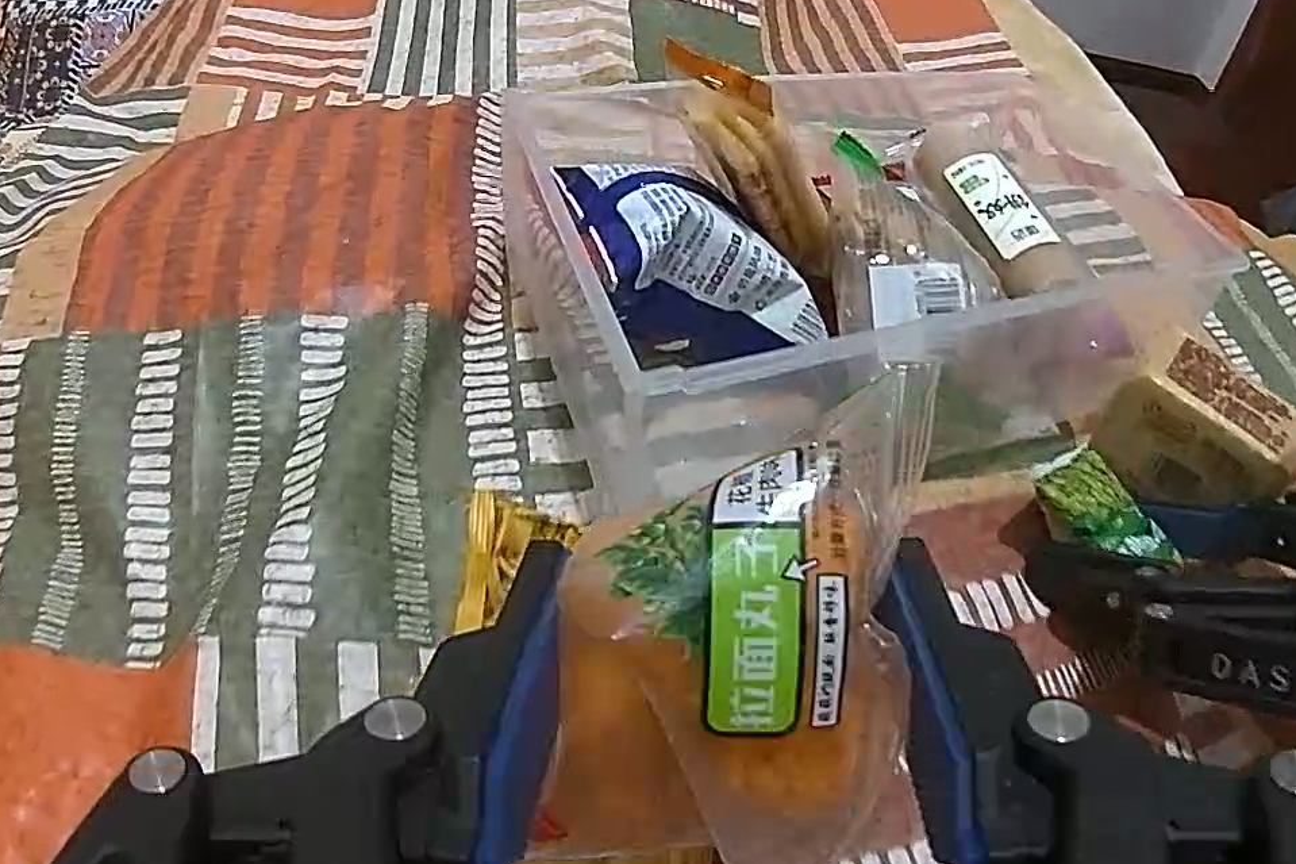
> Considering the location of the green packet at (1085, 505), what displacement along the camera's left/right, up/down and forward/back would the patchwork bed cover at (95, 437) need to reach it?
13.0 in right / 0.7 in down / 0.6 in forward
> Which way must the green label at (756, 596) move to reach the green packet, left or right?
right
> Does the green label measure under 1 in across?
yes
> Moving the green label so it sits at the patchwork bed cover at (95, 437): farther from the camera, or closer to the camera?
farther
